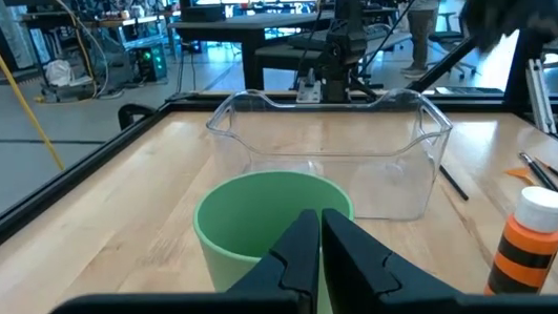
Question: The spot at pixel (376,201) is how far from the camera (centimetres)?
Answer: 38 centimetres.

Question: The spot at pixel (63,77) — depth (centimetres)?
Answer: 409 centimetres.

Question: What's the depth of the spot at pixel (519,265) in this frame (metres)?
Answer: 0.23 metres.

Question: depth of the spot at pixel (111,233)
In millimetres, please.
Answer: 375 millimetres.

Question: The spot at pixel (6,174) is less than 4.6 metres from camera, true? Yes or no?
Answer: Yes.

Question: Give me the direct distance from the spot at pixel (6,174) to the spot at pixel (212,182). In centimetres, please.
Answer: 265 centimetres.

